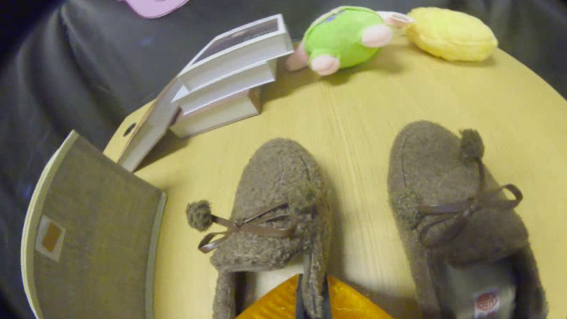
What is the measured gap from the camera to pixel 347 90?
0.312 meters

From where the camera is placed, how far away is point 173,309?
0.194 metres

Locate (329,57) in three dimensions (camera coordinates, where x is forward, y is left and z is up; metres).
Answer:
(0.299, -0.060, 0.171)

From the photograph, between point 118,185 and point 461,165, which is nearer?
point 461,165

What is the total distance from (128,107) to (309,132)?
3.013 feet

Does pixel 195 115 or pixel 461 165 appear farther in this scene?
pixel 195 115

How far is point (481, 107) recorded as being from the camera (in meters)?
0.211

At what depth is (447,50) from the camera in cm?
26.3

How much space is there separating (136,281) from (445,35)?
59.1 centimetres

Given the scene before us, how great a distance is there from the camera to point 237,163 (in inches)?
11.63

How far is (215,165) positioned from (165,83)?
0.708 m

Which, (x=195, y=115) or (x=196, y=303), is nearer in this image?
(x=196, y=303)

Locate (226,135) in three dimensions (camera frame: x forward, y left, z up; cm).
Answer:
(34.2, 8.6, 4.3)

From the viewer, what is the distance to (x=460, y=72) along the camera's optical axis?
0.860 feet

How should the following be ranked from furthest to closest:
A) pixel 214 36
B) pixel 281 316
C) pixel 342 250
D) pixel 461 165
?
pixel 214 36 → pixel 342 250 → pixel 461 165 → pixel 281 316

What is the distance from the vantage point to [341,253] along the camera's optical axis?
176mm

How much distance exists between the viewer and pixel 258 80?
0.320 metres

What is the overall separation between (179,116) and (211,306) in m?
0.331

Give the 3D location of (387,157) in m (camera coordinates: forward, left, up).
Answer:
(0.221, -0.106, 0.005)

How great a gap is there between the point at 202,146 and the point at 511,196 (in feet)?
1.343

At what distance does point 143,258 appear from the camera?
23.2 centimetres

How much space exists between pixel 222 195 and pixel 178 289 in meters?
0.145

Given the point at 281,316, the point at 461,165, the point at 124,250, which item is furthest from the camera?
the point at 124,250
